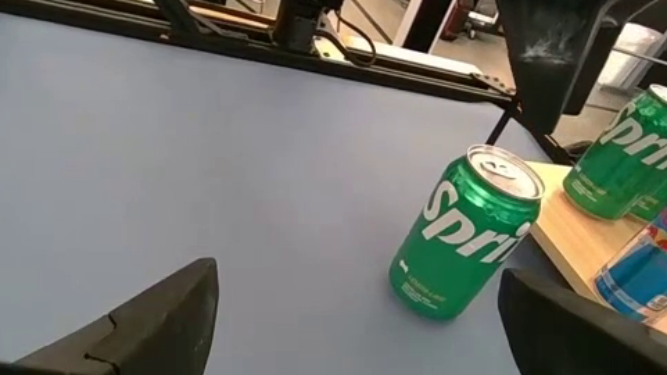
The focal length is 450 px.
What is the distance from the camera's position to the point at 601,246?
39.8 centimetres

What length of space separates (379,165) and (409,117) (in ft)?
0.519

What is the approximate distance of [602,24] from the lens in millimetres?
188

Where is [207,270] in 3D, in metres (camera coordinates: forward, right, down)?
(0.096, -0.027, 0.018)

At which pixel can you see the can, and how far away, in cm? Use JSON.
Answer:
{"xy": [466, 235], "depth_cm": 27.2}

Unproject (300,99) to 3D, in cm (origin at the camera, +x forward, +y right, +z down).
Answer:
(55.1, -4.1, -10.6)

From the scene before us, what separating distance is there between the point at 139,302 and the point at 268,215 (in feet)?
0.939

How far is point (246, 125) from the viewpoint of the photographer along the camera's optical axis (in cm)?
46.4

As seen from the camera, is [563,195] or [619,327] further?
[563,195]

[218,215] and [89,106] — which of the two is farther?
[89,106]

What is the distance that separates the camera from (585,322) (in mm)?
77

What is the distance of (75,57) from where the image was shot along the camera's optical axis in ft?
1.511

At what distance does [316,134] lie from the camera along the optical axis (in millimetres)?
496

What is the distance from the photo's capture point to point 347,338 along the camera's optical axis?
290mm

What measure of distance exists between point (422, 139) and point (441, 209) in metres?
0.302

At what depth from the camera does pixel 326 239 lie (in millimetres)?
364

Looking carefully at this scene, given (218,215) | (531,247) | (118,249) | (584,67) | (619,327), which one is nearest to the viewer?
(619,327)

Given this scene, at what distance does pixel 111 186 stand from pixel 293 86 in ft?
0.965
